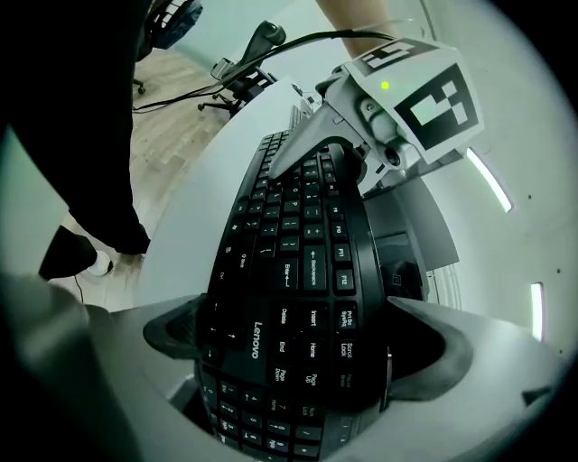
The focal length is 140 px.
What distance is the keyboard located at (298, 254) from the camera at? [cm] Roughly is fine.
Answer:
11 cm
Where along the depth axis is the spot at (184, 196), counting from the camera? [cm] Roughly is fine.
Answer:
11 cm
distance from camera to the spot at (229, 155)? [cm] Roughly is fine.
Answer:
17 cm
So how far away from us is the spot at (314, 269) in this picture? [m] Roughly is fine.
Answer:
0.10 m
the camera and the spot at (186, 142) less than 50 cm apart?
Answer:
no
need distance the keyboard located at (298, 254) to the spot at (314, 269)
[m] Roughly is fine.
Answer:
0.02 m
